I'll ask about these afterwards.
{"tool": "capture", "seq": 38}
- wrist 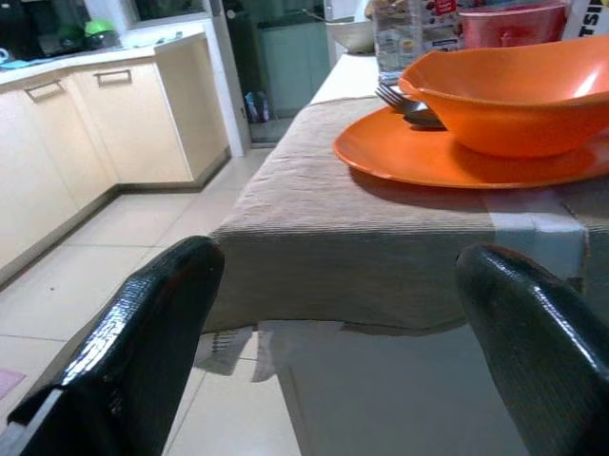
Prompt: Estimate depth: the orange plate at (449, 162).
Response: 29.4 cm from the camera.

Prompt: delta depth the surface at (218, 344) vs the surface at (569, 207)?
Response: 7.7 cm behind.

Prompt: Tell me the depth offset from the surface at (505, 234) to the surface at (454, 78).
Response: 13.3 cm farther.

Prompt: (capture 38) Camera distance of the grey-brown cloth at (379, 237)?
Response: About 23.7 cm.

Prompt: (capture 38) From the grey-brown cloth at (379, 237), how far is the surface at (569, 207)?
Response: Roughly 11.3 cm.

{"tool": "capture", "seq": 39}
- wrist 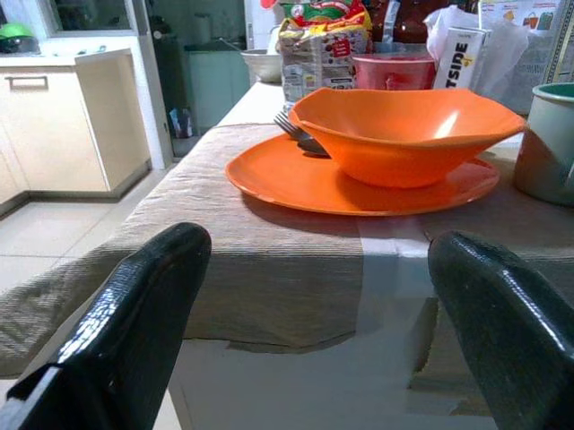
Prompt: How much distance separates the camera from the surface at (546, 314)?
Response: The depth is 6.1 cm.

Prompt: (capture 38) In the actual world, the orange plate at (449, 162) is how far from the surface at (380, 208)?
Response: Straight line: 8.1 cm.

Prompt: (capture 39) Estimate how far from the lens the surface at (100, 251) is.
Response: I'd estimate 24.2 cm.

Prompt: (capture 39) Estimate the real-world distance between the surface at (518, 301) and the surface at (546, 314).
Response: 0.5 cm

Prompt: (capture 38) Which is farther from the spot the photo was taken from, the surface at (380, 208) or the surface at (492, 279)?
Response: The surface at (380, 208), it's more distant.

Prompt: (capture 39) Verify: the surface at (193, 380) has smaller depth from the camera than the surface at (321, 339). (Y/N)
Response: N

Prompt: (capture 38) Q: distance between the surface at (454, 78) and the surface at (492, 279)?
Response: ~32.4 cm

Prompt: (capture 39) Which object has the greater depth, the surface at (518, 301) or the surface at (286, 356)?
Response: The surface at (286, 356) is the farther one.

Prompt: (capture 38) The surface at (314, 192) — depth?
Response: Roughly 28.7 cm.

